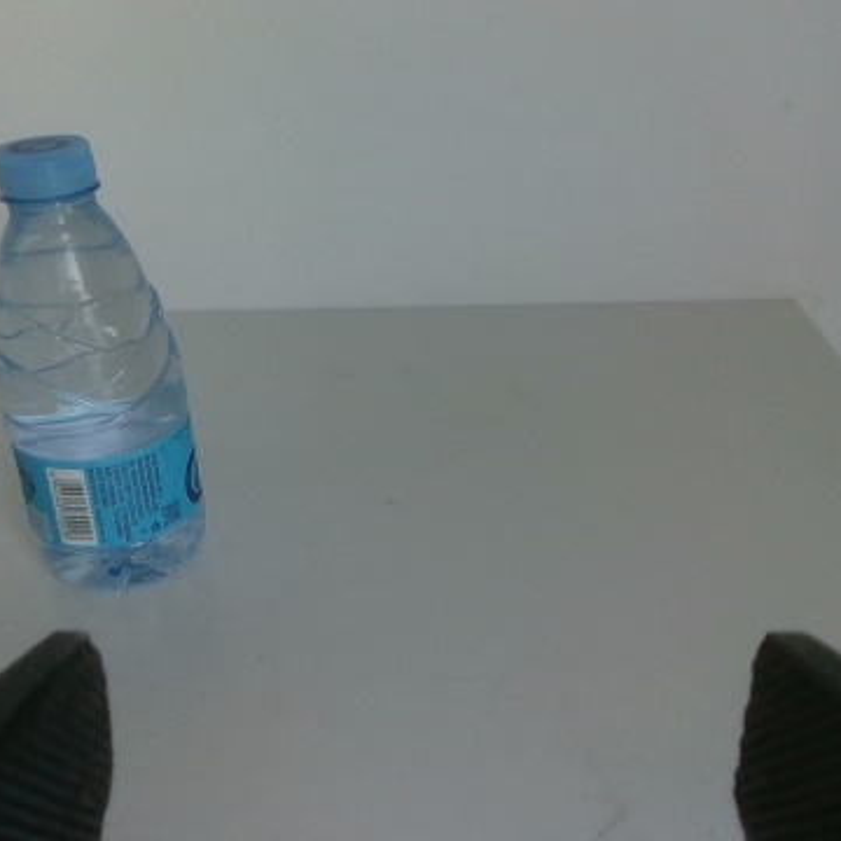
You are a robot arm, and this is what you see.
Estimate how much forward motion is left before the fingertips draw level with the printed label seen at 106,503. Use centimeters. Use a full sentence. Along the gripper's pointing direction, the printed label seen at 106,503 lies ahead of the fingertips by 25.0 centimeters.
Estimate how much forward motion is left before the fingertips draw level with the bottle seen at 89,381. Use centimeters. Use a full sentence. Along the gripper's pointing direction, the bottle seen at 89,381 lies ahead of the fingertips by 24.6 centimeters.
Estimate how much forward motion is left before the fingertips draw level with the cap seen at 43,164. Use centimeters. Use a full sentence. Along the gripper's pointing direction, the cap seen at 43,164 lies ahead of the fingertips by 23.9 centimeters.
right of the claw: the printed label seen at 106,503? No
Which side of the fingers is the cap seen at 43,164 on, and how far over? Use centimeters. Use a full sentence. Measured left/right from the fingertips, the cap seen at 43,164 sits 11.1 centimeters to the left.
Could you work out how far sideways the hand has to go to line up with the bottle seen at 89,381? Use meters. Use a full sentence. The TCP must translate sideways to align with the bottle seen at 89,381, by 0.104 meters to the left.
